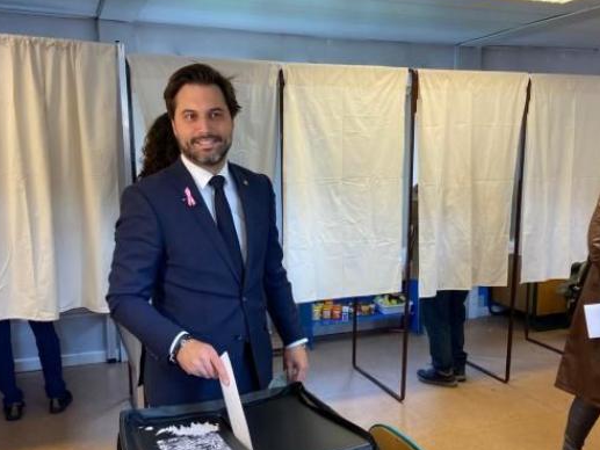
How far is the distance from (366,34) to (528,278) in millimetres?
2026

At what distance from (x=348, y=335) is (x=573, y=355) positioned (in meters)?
2.34

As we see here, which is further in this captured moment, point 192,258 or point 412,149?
point 412,149

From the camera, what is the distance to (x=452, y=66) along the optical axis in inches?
177

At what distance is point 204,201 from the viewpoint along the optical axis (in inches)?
54.7

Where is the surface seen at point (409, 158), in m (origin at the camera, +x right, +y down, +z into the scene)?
(0.64, -0.39, 3.27)

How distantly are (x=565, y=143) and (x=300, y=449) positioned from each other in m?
3.15

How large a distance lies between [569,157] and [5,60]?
3196 millimetres

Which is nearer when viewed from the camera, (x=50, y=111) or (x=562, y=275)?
(x=50, y=111)

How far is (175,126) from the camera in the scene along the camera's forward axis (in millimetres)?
1412

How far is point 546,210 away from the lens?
11.5 ft

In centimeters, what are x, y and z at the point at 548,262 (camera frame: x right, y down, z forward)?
(159, 24, 357)

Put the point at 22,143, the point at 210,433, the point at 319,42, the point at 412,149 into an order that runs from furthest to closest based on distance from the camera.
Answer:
the point at 319,42
the point at 412,149
the point at 22,143
the point at 210,433

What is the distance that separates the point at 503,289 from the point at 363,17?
8.73 feet

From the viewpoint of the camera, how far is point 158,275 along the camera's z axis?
138 centimetres

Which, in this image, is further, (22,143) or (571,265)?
(571,265)

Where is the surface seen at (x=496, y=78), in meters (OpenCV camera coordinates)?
(1.13, -0.84, 3.22)

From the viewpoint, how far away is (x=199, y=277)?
4.45ft

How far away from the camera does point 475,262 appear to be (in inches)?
133

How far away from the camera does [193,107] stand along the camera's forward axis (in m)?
1.36

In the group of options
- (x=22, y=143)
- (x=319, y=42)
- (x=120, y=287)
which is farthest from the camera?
(x=319, y=42)

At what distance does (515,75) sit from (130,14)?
231 cm

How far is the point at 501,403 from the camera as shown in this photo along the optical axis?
10.7 feet
